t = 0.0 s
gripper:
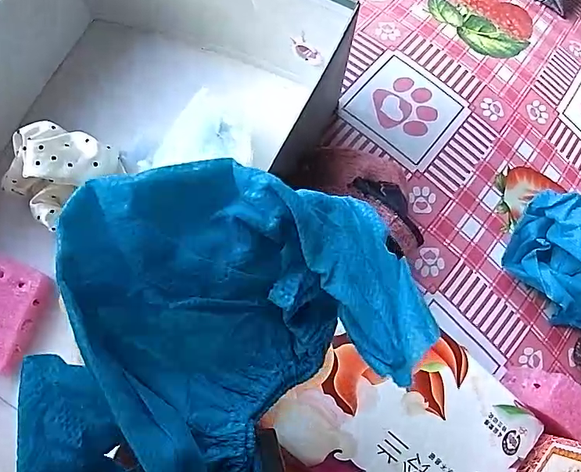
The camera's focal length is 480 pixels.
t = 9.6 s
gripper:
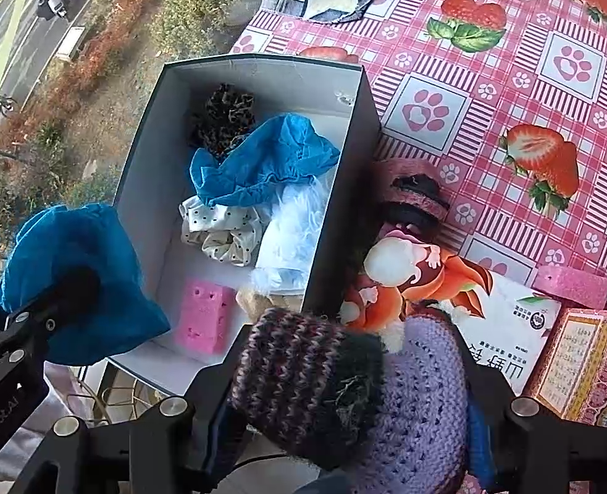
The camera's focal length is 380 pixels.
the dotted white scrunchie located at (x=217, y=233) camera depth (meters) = 0.36
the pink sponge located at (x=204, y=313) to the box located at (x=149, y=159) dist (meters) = 0.16
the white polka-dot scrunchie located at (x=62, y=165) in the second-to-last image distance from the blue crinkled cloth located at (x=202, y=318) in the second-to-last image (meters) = 0.18
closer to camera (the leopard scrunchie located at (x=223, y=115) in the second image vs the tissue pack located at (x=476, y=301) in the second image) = tissue pack
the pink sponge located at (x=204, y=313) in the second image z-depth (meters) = 0.36
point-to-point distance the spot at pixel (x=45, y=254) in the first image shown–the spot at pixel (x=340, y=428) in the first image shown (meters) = 0.21
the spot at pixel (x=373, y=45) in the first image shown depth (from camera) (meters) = 0.33
